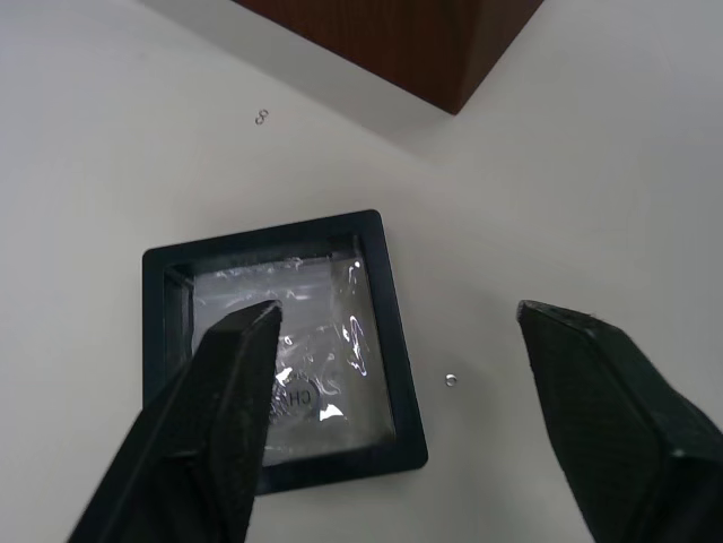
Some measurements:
Range to the spot at pixel x=381, y=67, in cm? Round it.
15 centimeters
Range to the spot at pixel x=346, y=257, in cm? Round it.
13 centimeters
Range to the spot at pixel x=304, y=129, in cm? Round it.
16 centimeters
Range to the spot at pixel x=480, y=24, in cm? Round it.
12 centimeters
